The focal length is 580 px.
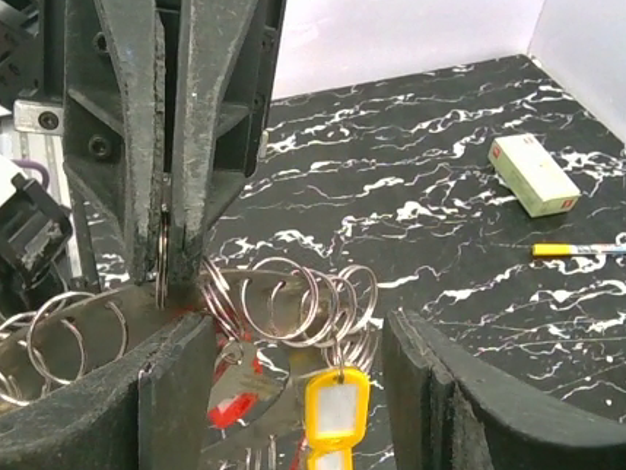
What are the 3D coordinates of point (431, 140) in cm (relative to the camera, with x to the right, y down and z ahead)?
(15.7, -12.5, 76.9)

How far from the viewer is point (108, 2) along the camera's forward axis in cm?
13.5

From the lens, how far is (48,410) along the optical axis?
83 mm

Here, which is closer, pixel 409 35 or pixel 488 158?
pixel 488 158

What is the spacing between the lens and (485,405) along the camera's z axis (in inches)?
3.24

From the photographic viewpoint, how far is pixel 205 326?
14.3 centimetres

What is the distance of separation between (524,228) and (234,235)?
1.098ft

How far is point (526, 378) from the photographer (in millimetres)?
535

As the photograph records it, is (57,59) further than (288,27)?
No

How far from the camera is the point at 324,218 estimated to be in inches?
26.06

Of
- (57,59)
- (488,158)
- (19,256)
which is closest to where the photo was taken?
(57,59)

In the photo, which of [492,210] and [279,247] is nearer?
[279,247]

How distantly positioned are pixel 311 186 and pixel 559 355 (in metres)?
0.331

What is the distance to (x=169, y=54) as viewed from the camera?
0.147m

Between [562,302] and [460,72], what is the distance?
0.434 meters

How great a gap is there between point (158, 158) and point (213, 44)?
0.108 feet

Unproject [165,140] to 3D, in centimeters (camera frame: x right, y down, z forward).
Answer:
(-3.6, -2.3, 14.0)

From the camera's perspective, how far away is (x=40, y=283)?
49.5 cm

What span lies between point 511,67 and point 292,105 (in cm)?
36.2

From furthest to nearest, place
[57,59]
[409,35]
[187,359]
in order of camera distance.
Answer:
[409,35]
[57,59]
[187,359]

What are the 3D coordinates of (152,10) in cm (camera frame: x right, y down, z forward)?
(-3.8, -5.3, 13.7)

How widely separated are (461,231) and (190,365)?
1.859 feet

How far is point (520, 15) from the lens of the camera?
907 mm
